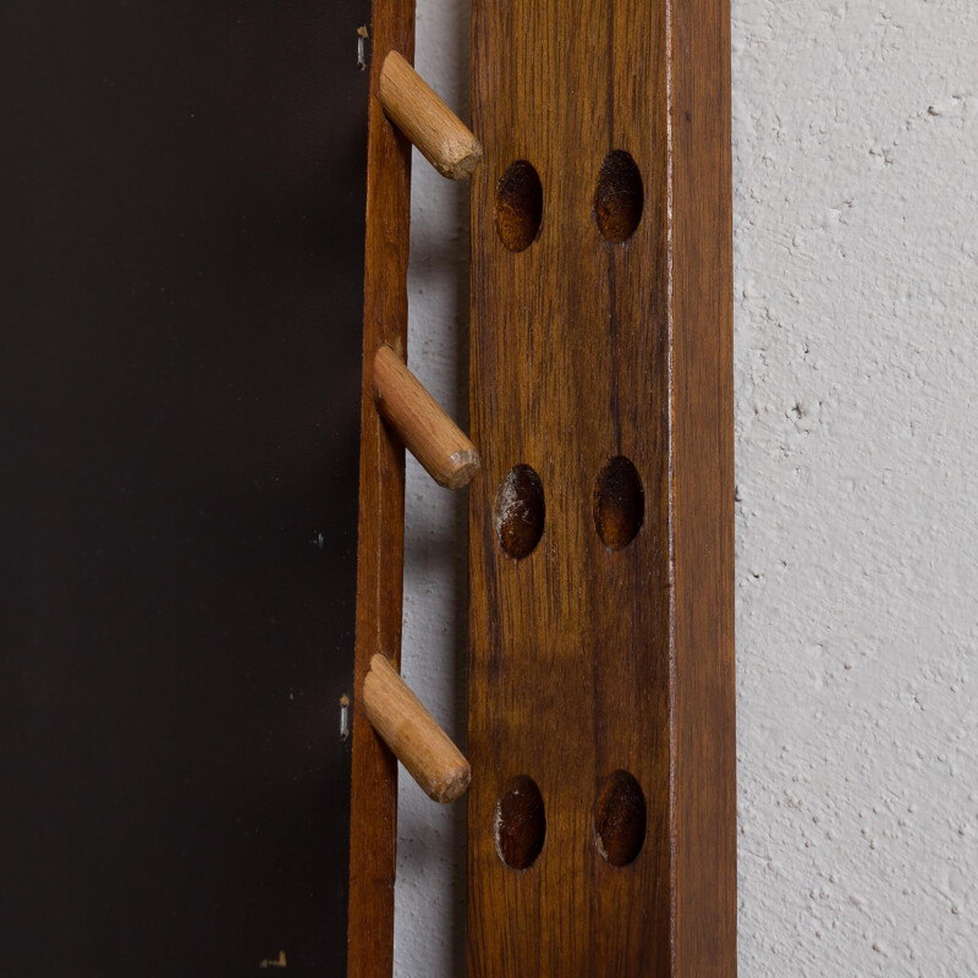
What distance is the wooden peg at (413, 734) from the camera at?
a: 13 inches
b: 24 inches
a: 13 inches
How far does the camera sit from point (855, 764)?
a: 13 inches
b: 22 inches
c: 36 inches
a: 13 inches
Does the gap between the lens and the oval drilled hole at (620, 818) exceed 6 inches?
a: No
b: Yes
b: Yes
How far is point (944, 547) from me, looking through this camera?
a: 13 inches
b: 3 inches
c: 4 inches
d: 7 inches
a: 13 inches
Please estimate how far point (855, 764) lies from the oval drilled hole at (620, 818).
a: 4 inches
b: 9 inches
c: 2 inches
c: 2 inches
